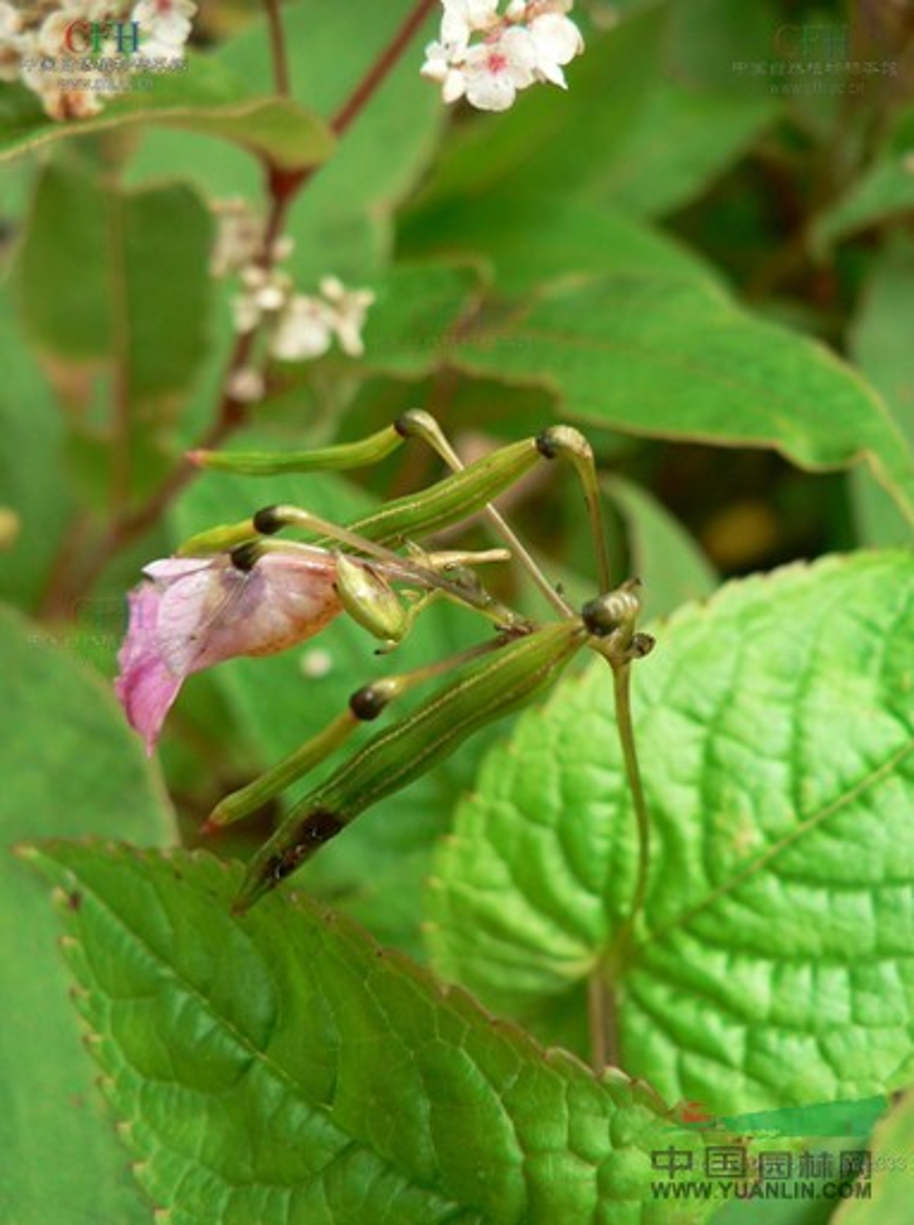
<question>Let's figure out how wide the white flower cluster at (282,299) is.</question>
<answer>1.4 cm</answer>
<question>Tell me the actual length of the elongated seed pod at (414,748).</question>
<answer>2.7 cm</answer>
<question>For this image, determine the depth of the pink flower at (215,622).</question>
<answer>14.9 cm</answer>
